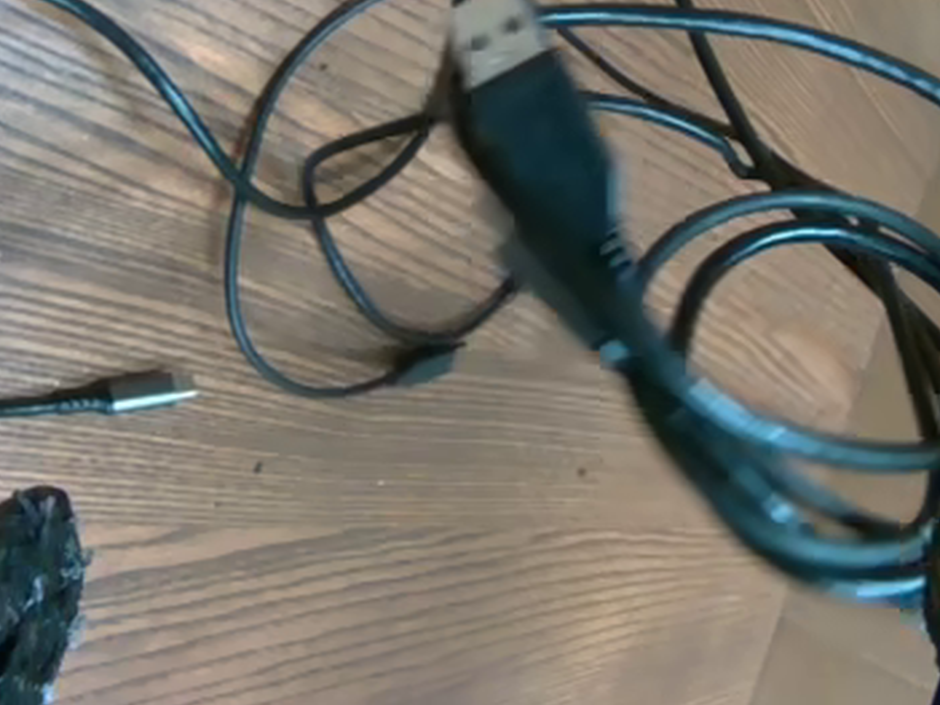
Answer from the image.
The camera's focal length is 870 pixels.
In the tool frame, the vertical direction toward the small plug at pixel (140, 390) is down.
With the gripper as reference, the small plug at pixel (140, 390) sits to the left.
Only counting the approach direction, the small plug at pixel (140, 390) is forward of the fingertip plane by 6.3 inches.
